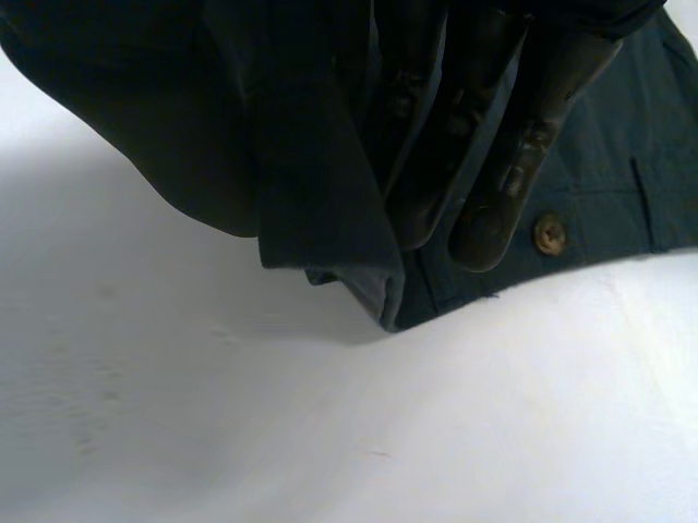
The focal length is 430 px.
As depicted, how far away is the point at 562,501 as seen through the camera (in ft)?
1.29

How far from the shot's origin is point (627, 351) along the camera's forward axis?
43.9 centimetres

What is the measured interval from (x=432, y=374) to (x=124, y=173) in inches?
11.99

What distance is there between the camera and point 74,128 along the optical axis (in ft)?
1.08

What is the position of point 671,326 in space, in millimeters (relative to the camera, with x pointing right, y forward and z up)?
(353, 461, -74)

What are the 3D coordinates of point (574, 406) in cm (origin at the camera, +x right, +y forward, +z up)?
(22.1, 41.1, -14.4)

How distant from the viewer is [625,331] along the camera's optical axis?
442 mm

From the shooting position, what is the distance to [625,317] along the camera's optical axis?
1.458ft

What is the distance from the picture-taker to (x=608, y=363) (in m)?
0.43

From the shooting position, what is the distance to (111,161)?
13.13 inches

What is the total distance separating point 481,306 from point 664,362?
22.7 centimetres

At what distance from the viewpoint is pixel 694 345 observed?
46.4cm

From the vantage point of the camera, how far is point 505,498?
0.38 metres

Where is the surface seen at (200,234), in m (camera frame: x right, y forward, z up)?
(-0.116, 0.343, 0.018)

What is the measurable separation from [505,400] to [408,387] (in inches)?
3.85
